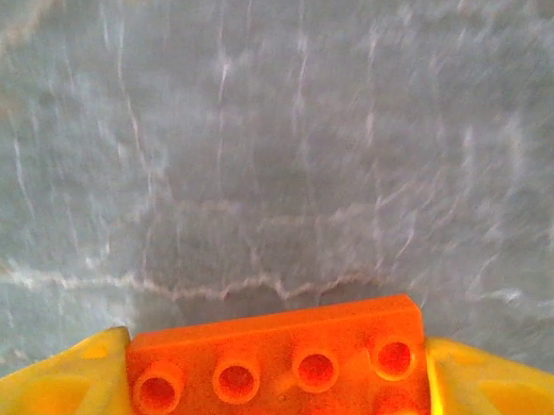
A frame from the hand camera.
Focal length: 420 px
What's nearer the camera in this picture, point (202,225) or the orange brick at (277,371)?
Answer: orange brick at (277,371)
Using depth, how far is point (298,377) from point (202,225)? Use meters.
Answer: 0.047
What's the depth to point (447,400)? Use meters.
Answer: 0.074
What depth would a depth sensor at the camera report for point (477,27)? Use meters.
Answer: 0.109
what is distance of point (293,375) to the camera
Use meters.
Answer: 0.086
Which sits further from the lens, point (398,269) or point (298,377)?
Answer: point (398,269)
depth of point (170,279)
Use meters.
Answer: 0.112
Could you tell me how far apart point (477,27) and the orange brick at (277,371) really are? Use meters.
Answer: 0.101
